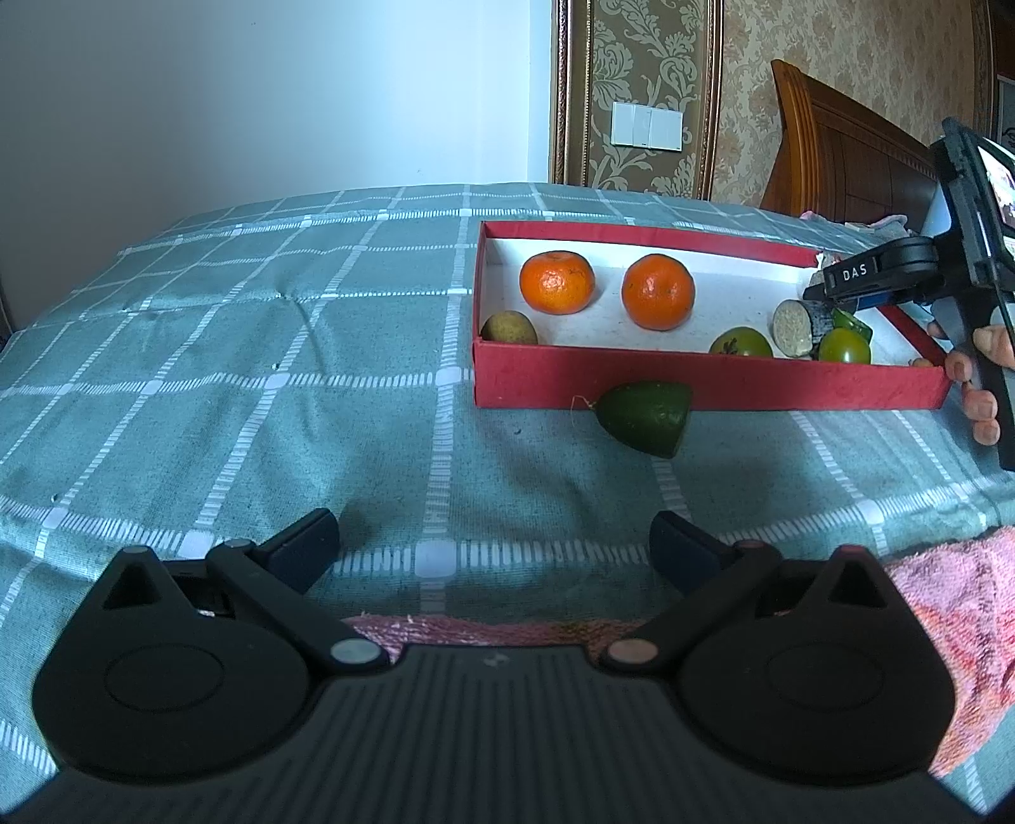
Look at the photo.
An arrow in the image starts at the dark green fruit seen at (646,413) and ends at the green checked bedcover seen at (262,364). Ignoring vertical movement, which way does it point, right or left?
left
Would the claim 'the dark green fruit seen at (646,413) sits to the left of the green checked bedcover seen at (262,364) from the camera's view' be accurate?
no
